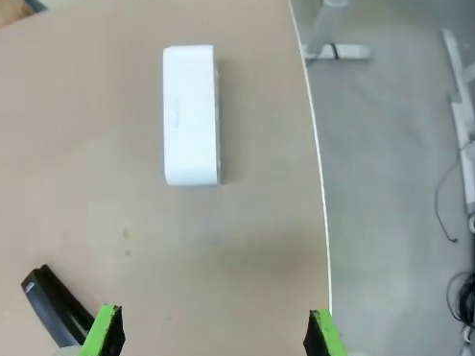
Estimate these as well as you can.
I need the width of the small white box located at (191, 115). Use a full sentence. Edge to edge, the small white box located at (191, 115) spans 5.0cm.
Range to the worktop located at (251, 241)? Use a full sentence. The picture puts the worktop located at (251, 241) at a depth of 37.0cm.
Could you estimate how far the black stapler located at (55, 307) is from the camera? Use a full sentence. The black stapler located at (55, 307) lies at roughly 36.0cm from the camera.
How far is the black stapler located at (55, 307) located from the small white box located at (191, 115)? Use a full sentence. The distance of the black stapler located at (55, 307) from the small white box located at (191, 115) is about 25.5cm.
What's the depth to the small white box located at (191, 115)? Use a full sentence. The depth of the small white box located at (191, 115) is 30.2cm.
